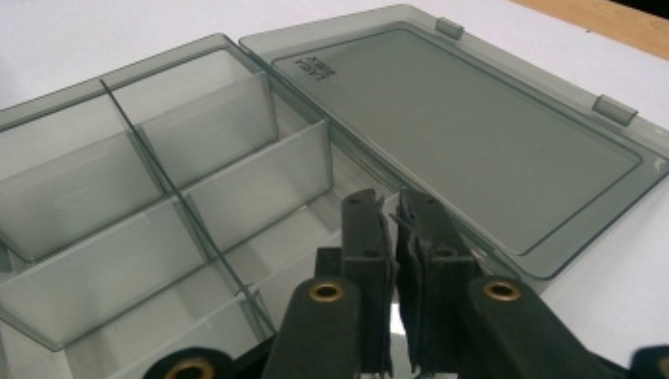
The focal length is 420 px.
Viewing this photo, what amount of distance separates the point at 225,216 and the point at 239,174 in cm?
2.0

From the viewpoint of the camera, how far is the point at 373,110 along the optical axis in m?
0.23

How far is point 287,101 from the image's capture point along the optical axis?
193 millimetres

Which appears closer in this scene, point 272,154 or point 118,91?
point 272,154

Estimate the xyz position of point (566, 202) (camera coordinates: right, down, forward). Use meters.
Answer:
(0.105, 0.006, 0.184)

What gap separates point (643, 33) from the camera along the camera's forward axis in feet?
1.03

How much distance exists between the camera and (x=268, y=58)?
0.932 ft

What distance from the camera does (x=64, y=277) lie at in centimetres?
13.8

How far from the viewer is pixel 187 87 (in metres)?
0.23

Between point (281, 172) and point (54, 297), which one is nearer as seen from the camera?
point (54, 297)

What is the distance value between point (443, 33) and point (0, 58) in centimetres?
31.0

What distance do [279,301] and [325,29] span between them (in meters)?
0.23

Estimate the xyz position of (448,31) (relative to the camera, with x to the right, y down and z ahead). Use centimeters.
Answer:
(7.7, -10.5, 27.8)

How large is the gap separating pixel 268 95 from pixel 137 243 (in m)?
0.09

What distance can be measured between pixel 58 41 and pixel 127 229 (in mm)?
252

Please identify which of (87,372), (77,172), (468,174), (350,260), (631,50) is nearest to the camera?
(350,260)

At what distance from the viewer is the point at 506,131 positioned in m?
0.22

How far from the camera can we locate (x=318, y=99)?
0.807 feet

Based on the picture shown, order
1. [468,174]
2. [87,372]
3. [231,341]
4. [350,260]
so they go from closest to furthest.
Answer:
[350,260] < [231,341] < [87,372] < [468,174]

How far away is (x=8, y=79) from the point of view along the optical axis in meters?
0.29

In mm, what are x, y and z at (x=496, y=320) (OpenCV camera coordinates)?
(25, 20, 62)

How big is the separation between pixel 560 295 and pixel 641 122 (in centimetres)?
12.4
